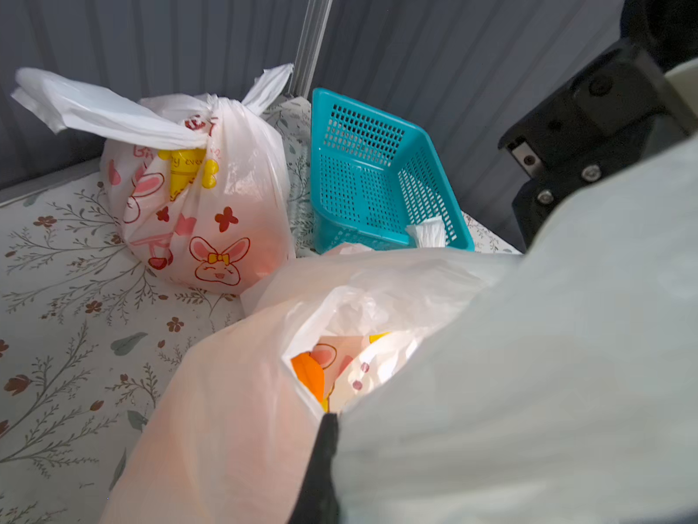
the surface at (29,265)-the surface at (682,127) closer to camera ... the surface at (682,127)
depth reading for the surface at (73,88) ... 18.2 cm
farther one between the surface at (592,112) and the surface at (245,257) ... the surface at (245,257)
depth to the surface at (29,471) ... 21.7 cm
d(the surface at (245,257), the surface at (73,88)) ... 18.9 cm
the surface at (419,201) distance from viewpoint ... 58.9 cm
